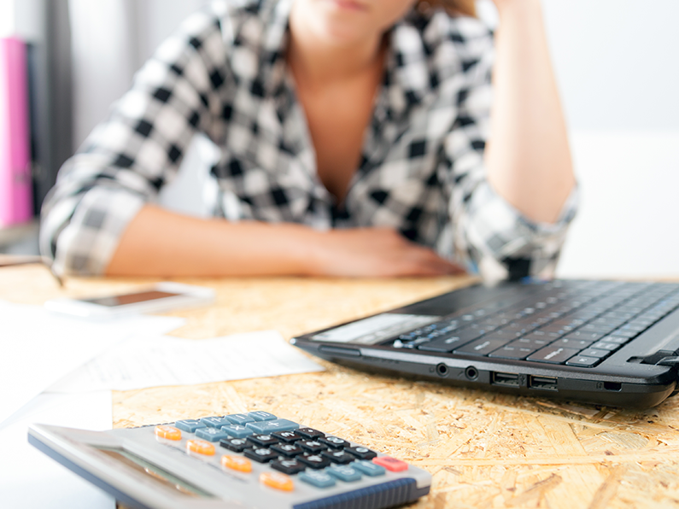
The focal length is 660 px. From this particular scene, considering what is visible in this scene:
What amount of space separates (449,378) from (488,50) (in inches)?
39.3

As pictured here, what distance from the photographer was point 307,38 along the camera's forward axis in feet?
3.84

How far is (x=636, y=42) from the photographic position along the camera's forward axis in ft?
7.09

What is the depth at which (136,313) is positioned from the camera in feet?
2.15

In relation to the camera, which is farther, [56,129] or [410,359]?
[56,129]

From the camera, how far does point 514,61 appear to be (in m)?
0.96

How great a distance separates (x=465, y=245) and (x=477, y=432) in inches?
27.8

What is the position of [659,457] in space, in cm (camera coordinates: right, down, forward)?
(15, 10, 33)

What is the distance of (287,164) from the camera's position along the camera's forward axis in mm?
1200

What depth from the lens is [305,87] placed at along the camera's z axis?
1.26m

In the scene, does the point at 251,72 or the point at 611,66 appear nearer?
the point at 251,72

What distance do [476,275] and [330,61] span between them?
48 cm

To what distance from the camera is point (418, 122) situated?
3.94 ft

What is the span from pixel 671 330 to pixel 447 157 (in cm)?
70

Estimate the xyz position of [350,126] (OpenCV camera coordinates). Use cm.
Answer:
(2, -25, 127)

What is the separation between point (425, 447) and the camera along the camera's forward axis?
339 millimetres

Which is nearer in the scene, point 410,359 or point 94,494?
point 94,494

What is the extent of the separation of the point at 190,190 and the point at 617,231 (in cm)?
137

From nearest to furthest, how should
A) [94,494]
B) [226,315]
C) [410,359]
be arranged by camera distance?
[94,494], [410,359], [226,315]

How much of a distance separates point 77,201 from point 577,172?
1.55 m

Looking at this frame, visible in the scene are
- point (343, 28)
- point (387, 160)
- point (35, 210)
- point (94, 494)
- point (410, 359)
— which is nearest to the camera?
point (94, 494)

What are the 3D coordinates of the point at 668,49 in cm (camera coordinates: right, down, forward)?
(104, -65, 215)

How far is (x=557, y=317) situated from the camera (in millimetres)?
535
